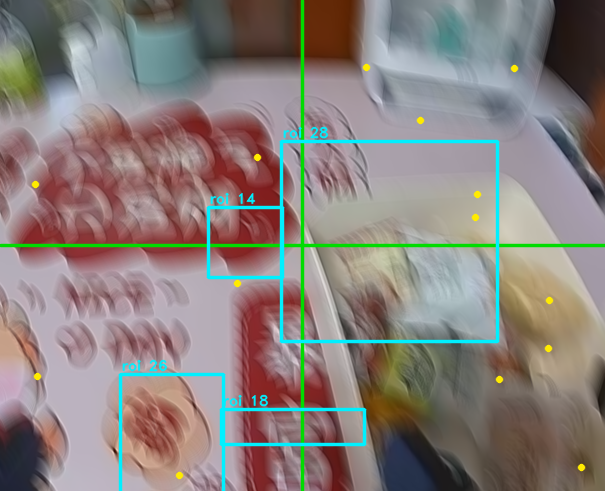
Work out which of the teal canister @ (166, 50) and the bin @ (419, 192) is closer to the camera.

bin

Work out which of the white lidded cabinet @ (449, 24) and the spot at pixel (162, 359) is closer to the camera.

spot at pixel (162, 359)

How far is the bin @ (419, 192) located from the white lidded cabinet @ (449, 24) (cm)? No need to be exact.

32

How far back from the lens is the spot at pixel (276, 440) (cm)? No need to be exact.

34

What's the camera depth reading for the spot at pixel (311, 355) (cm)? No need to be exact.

39

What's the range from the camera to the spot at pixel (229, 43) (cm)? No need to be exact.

77

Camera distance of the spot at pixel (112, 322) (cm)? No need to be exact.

39

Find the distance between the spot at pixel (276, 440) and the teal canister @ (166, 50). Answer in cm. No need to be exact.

55

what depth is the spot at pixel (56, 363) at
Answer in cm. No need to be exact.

36

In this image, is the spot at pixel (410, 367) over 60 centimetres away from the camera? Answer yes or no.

no

